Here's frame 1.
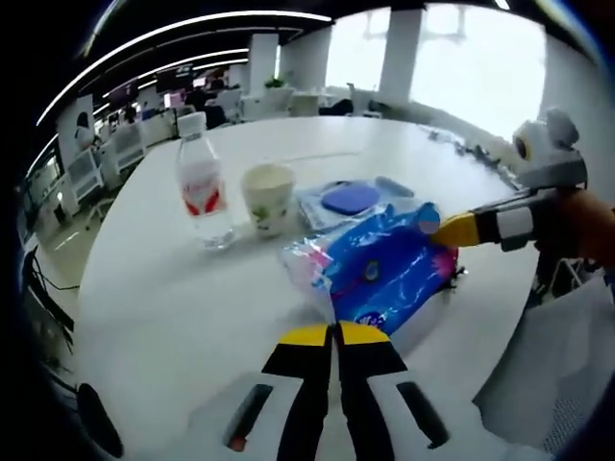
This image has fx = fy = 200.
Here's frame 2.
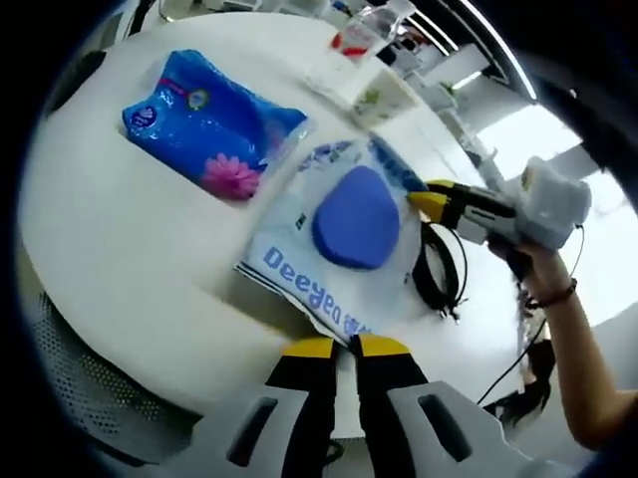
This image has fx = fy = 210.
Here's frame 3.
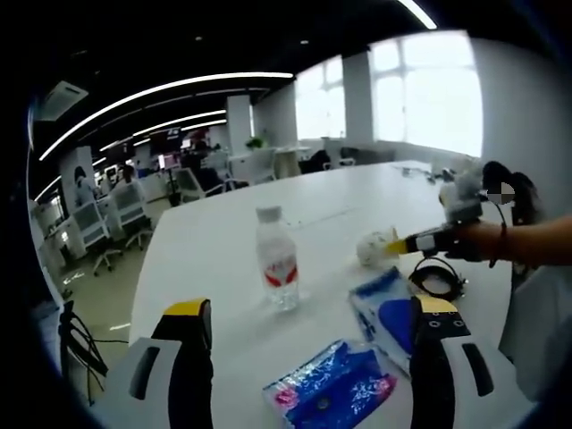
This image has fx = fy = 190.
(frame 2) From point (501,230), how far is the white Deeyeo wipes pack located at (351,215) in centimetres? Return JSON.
{"estimate_cm": 14.7}
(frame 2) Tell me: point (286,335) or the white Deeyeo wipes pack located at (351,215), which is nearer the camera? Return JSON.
{"estimate": "point (286,335)"}
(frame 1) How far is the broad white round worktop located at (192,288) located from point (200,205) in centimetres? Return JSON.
{"estimate_cm": 10.1}
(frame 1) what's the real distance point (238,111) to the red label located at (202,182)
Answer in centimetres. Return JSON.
{"estimate_cm": 292.7}
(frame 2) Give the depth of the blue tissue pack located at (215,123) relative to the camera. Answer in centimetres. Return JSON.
{"estimate_cm": 10.9}
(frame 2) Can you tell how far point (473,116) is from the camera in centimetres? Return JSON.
{"estimate_cm": 323.1}
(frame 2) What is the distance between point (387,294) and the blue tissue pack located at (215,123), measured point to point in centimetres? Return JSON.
{"estimate_cm": 18.1}
